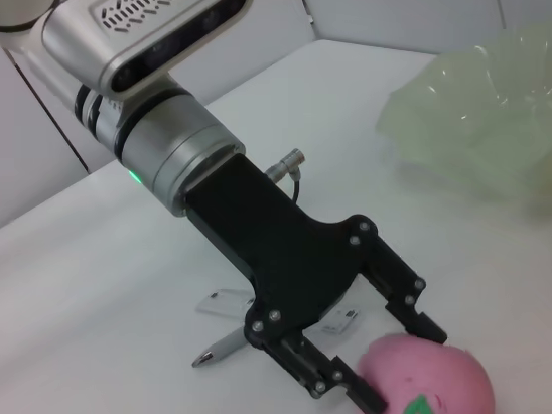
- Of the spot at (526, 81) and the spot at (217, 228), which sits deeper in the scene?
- The spot at (526, 81), it's more distant.
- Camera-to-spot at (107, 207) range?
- It's about 75 centimetres away.
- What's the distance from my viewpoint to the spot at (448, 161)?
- That's 43 centimetres.
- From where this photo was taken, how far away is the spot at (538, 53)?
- About 53 centimetres.
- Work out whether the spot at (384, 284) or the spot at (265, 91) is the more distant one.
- The spot at (265, 91) lies farther out.
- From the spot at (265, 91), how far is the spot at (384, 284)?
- Approximately 60 centimetres.
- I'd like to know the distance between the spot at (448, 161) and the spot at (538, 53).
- Roughly 18 centimetres in a straight line.
